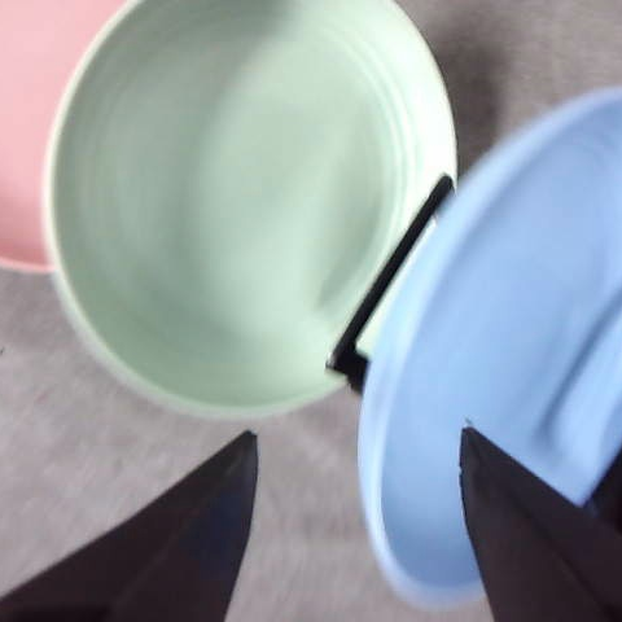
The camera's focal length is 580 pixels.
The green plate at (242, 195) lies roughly 177 mm from the fingertips.
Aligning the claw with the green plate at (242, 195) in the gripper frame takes 53 mm left and 24 mm up.
